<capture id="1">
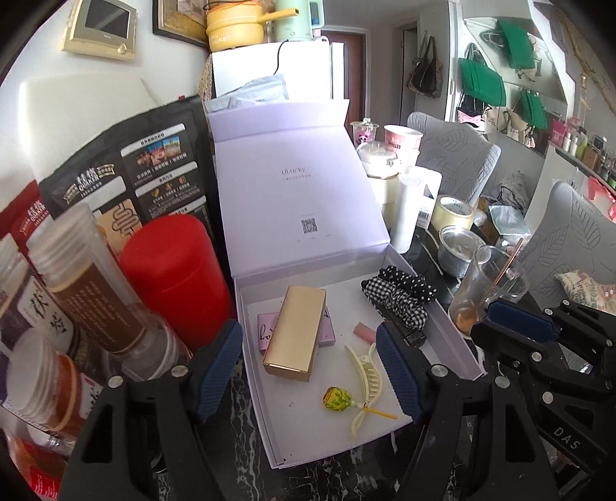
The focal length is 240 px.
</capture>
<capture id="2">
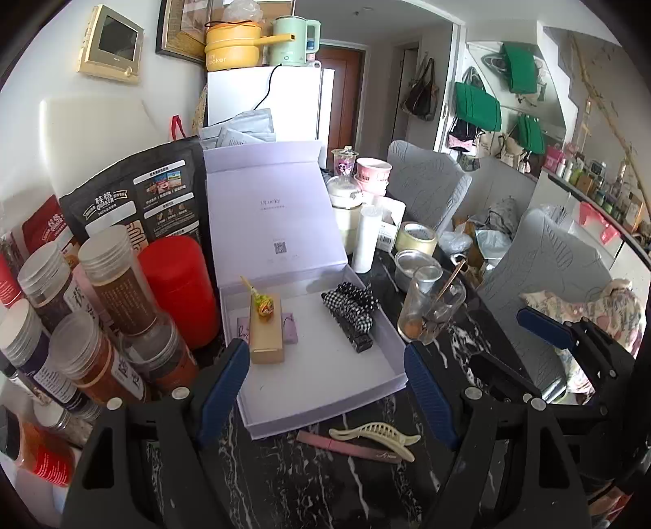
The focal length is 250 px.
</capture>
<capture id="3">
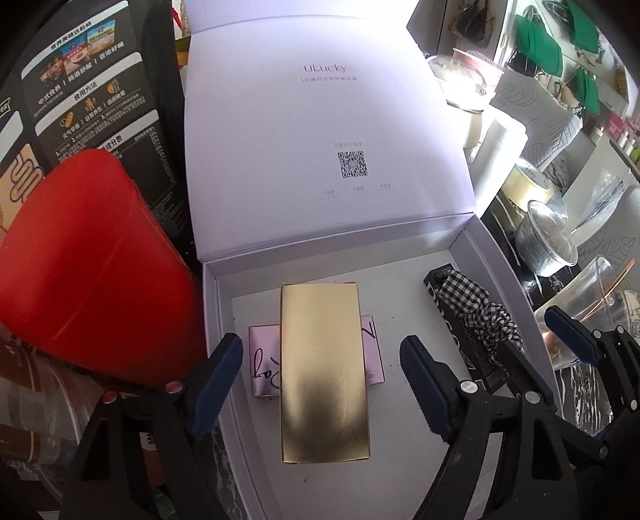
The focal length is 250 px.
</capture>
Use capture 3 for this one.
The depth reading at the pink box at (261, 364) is 15.1 cm.
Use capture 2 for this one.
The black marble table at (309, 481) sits 21.7 cm from the camera.
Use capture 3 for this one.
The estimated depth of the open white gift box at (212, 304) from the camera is 13.9 cm.
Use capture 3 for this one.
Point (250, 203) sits 14.5 cm from the camera.
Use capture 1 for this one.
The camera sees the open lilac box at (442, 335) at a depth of 23.6 cm.
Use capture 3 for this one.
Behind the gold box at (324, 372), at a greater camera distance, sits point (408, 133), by 4.4 cm.
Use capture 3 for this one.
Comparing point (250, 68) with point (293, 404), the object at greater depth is point (250, 68).
